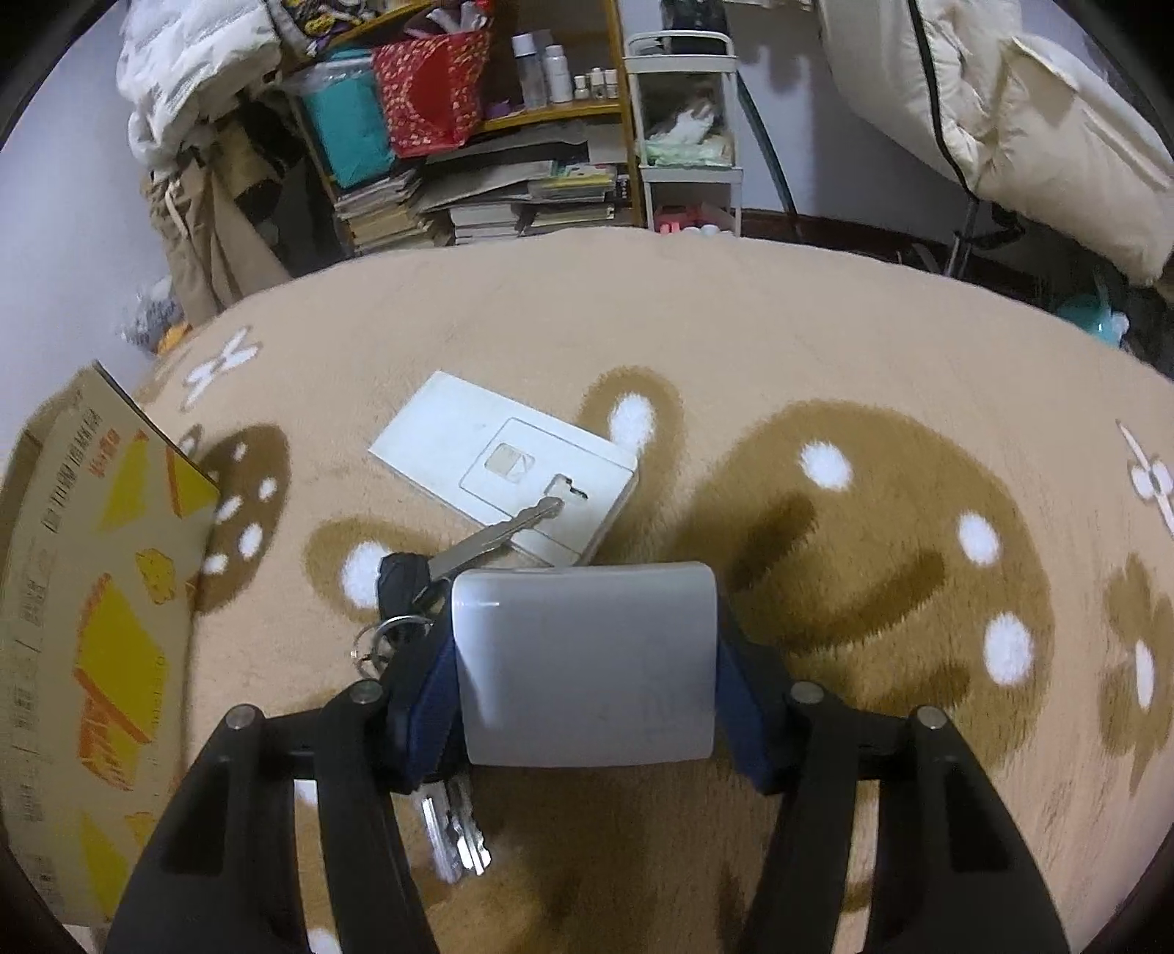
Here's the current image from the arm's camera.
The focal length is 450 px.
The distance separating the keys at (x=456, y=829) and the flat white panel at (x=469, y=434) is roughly 14.1cm.
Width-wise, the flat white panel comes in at 4.8cm.
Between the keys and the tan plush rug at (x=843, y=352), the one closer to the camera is the keys.
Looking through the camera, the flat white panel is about 17.0cm away.
